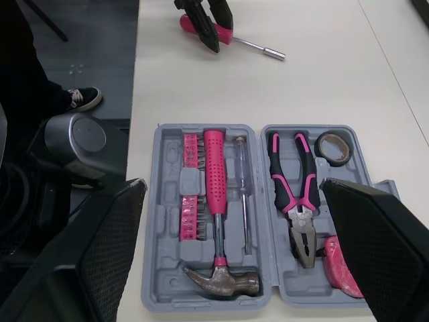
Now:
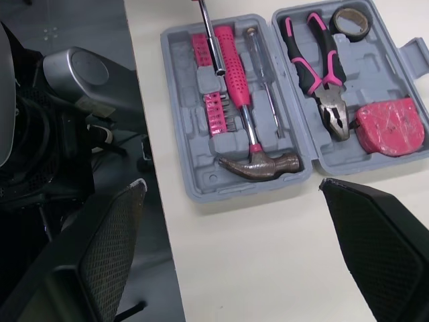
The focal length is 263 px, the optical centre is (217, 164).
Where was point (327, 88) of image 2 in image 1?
[300, 211]
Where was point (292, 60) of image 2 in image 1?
[272, 176]
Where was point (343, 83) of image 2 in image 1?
[317, 207]
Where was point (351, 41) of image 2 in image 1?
[332, 165]
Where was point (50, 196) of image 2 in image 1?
[10, 265]
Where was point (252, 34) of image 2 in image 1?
[240, 143]
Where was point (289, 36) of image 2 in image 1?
[274, 152]
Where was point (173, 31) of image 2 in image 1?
[167, 127]
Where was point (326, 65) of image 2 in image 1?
[303, 186]
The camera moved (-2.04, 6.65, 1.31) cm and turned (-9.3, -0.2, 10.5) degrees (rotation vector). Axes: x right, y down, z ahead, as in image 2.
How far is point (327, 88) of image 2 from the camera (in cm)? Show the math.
Same point in image 1: (300, 211)
Lens distortion: small
Without the rotation = (300, 211) rotated by (9.3, 0.2, -10.5) degrees = (303, 152)
Shift in y = 152 - 88 = 64 px
Pixels from centre = 152 - 164 = -12 px
Depth = (focal length · move down - pixels from centre · move ahead) / shift = (263 · 6.65 - (-12) · 1.31) / 64 = (1748.95 - (-15.72)) / 64 = 1764.67 / 64 = 27.6 cm
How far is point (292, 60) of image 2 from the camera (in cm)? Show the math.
Same point in image 1: (272, 176)
Lens distortion: small
Without the rotation = (272, 176) rotated by (9.3, 0.2, -10.5) degrees = (271, 123)
Shift in y = 123 - 60 = 63 px
Pixels from centre = 123 - 164 = -41 px
Depth = (focal length · move down - pixels from centre · move ahead) / shift = (263 · 6.65 - (-41) · 1.31) / 63 = (1748.95 - (-53.71)) / 63 = 1802.66 / 63 = 28.6 cm
